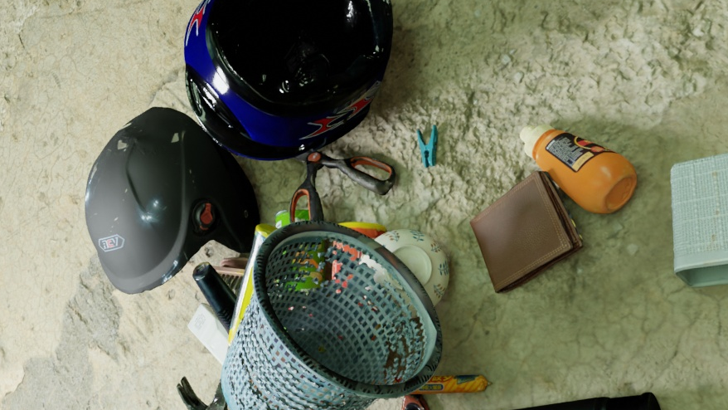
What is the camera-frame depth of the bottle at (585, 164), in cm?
85.1
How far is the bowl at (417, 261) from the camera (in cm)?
92.7
